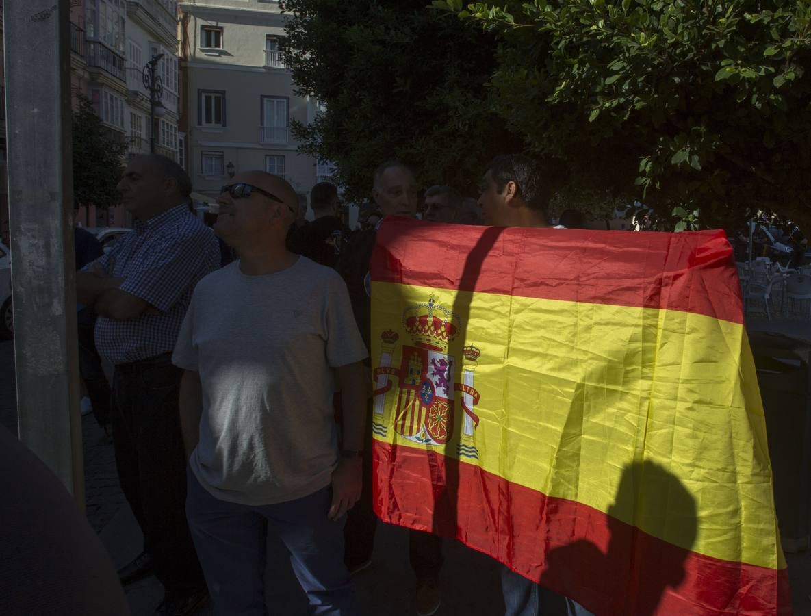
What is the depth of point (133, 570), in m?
3.82
